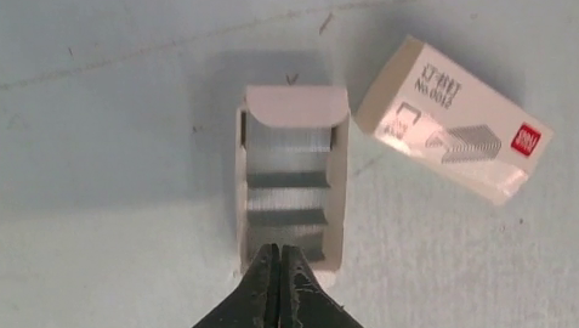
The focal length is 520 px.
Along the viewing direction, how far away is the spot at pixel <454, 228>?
~187 millimetres.
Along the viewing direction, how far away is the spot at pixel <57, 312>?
~168 millimetres.
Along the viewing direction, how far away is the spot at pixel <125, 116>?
~154 millimetres.
